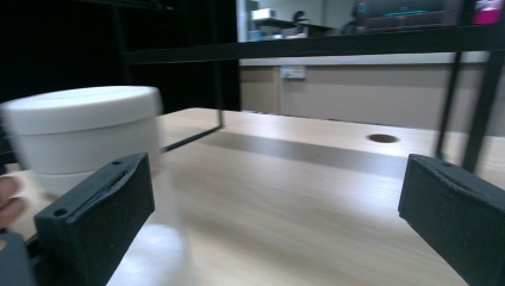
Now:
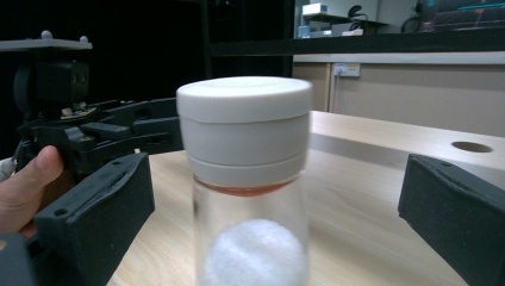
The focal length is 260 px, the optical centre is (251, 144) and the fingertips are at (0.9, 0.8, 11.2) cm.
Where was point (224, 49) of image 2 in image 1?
[139, 56]
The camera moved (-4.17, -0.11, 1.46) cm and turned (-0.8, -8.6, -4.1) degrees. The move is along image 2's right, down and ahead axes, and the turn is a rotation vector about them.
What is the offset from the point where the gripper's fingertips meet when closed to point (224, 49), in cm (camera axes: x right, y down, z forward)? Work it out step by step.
Same point in image 1: (139, 56)
Lens distortion: small
Without the rotation = (139, 56) rotated by (0.8, 8.6, 4.1) degrees = (189, 50)
Parallax in x = 189 - 224 = -35 px
Pixels from centre = 189 - 251 = -62 px
Depth = (focal length * move right - pixels from centre * move ahead) / parallax = (260 * (-4.17) - (-62) * 1.46) / (-35) = (-1084.2 - (-90.52)) / (-35) = -993.68 / (-35) = 28.4 cm
Right of the camera = (x - centre x) * depth / focal length = (224 - 251) * 28.4 / 260 = -2.9 cm
Down from the camera = (y - centre y) * depth / focal length = (49 - 144) * 28.4 / 260 = -10.4 cm
Offset = (right, down, depth) - fingertips = (-2.9, -10.4, 28.4) - (0.9, 0.8, 11.2) = (-3.8, -11.2, 17.2) cm
Between the fingers? no
